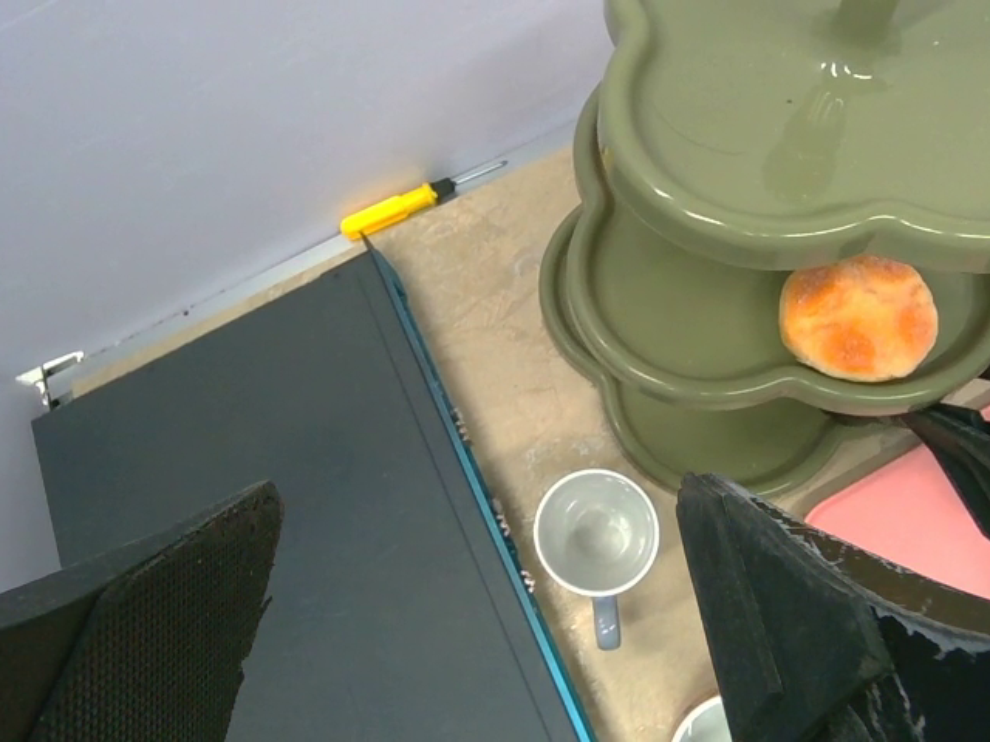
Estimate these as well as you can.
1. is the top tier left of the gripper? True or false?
false
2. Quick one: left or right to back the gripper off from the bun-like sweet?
left
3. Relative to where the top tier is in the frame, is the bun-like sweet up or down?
down
